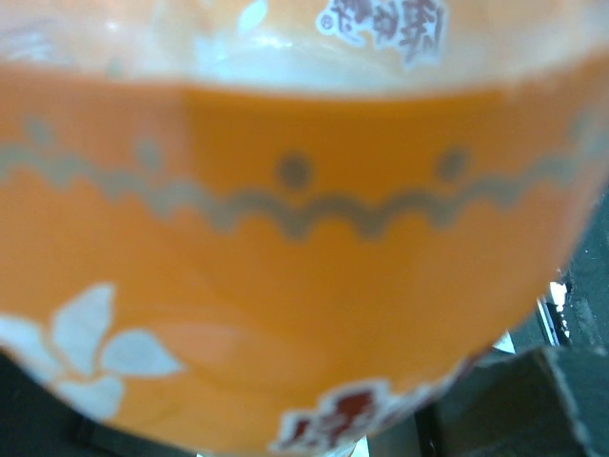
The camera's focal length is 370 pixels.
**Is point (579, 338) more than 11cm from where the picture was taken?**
yes

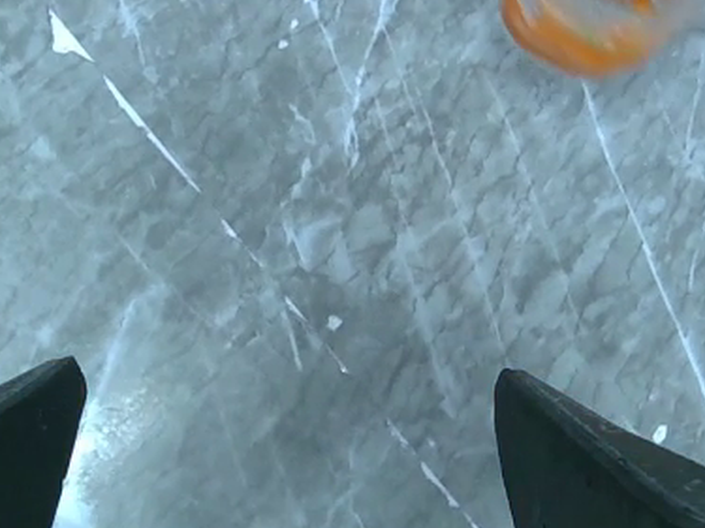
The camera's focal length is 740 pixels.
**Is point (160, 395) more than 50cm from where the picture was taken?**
no

